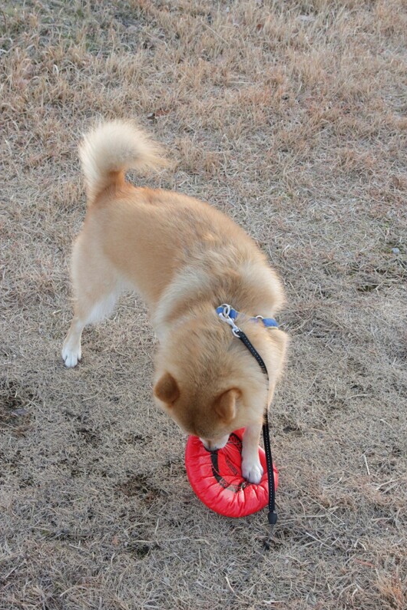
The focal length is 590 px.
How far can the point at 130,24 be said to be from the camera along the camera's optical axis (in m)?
5.87

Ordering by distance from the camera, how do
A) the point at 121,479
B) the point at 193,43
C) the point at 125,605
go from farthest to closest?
the point at 193,43 > the point at 121,479 > the point at 125,605

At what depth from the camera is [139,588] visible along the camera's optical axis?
7.84ft

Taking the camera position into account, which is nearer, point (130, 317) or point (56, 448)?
point (56, 448)

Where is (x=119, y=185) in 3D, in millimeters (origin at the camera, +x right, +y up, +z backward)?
(-422, 602, -2964)

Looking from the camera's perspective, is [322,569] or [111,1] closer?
[322,569]

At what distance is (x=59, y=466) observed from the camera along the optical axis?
9.18ft

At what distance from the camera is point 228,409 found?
2061mm

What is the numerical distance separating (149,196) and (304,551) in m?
1.75

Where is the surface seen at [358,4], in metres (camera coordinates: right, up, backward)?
(1.70, 3.31, -6.45)

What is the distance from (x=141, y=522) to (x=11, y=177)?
115 inches

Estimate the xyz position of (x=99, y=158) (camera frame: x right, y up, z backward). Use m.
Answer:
(-0.51, 0.72, -2.90)

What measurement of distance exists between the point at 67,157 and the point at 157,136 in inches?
29.7

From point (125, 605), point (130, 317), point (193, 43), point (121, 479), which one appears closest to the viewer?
point (125, 605)

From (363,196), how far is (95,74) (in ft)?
8.78

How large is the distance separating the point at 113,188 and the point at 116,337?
3.04 ft

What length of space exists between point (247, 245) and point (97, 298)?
0.86m

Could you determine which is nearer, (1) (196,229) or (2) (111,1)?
(1) (196,229)

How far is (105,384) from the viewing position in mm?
3200

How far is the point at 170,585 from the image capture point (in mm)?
2406

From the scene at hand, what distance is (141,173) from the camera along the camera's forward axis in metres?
4.54

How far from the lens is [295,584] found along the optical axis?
2409 mm

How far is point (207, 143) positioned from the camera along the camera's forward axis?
189 inches
